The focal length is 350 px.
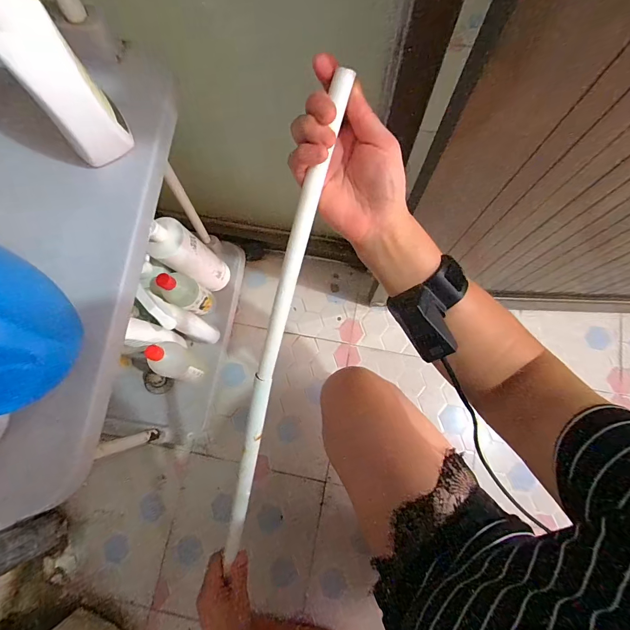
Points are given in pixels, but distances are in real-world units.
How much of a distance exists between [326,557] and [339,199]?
2.345ft

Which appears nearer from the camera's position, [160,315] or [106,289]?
[106,289]

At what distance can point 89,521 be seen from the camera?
735 mm

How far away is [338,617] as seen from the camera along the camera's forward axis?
66.8cm

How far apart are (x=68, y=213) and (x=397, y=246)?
0.306m

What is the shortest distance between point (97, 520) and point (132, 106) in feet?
2.600

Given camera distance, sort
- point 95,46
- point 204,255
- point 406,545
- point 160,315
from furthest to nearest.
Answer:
point 204,255 → point 160,315 → point 406,545 → point 95,46

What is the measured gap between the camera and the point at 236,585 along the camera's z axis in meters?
0.461

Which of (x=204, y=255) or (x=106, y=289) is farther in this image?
(x=204, y=255)

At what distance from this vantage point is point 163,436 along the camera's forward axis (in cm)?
69.5

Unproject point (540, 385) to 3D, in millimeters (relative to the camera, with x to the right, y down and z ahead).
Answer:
(203, 64, 319)

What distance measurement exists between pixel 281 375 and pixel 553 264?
57.1 centimetres

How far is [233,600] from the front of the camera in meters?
0.452

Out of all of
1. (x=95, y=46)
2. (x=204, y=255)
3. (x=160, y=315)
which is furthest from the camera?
(x=204, y=255)

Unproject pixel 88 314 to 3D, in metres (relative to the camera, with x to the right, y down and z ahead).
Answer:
(-0.192, 0.000, 0.300)

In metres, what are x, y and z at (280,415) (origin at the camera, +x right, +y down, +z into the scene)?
(-0.076, 0.221, 0.778)

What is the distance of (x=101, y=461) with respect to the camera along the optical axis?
0.751 metres

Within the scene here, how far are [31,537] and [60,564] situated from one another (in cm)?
10.8

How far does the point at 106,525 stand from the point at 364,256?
0.802 meters

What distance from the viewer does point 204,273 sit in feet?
2.273

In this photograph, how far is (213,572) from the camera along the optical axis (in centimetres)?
46.9

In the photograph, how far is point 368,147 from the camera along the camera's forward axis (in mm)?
278

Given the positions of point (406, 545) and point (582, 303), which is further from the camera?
point (582, 303)
